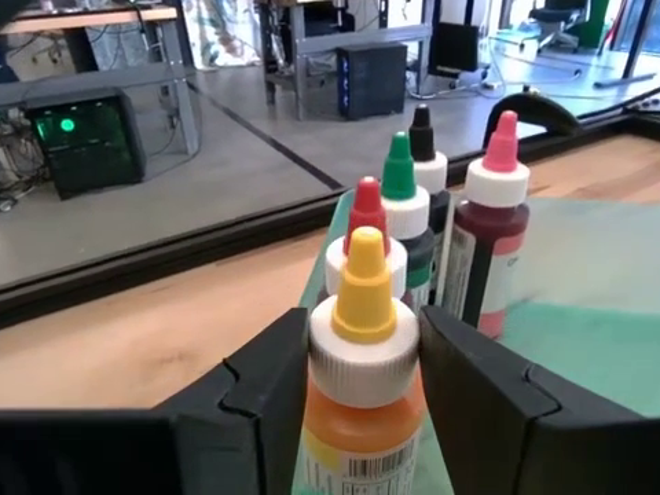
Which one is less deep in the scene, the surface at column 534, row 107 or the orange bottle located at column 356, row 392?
The orange bottle located at column 356, row 392.
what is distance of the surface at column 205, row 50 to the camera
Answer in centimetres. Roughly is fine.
432 centimetres.
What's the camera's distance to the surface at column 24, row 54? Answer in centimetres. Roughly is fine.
259 centimetres.
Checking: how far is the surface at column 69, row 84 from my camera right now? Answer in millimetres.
2352 millimetres.
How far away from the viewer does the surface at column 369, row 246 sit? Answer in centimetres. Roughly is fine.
10 centimetres.
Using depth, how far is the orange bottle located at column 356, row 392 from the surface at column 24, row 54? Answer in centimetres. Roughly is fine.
330 centimetres.
